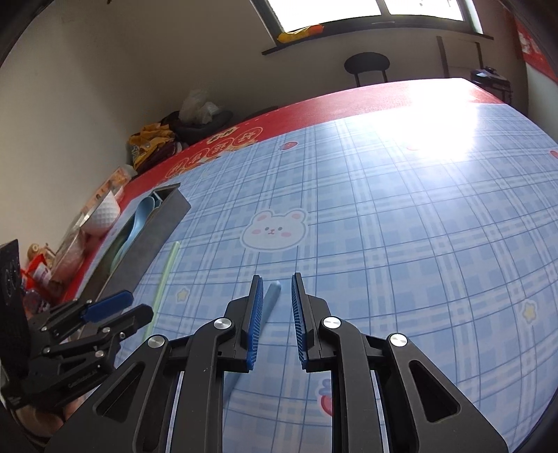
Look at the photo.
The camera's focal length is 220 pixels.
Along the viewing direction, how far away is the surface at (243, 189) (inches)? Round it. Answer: 11 in.
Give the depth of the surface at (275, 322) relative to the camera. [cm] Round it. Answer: 14 cm.
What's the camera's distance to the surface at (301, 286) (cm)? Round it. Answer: 11 cm.
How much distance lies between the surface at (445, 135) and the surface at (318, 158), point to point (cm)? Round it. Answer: 17 cm.
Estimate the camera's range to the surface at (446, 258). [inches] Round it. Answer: 4 in.
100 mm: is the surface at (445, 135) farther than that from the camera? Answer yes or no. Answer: Yes.
